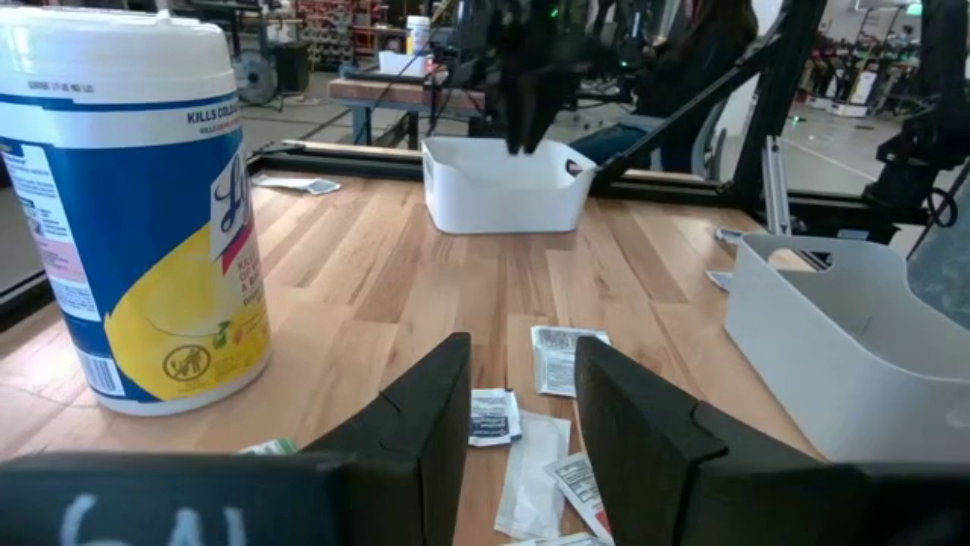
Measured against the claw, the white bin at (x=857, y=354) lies right.
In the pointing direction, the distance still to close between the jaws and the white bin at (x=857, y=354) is 5.7 inches.
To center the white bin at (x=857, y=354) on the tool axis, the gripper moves 7.7 inches to the right and 3.0 inches down.
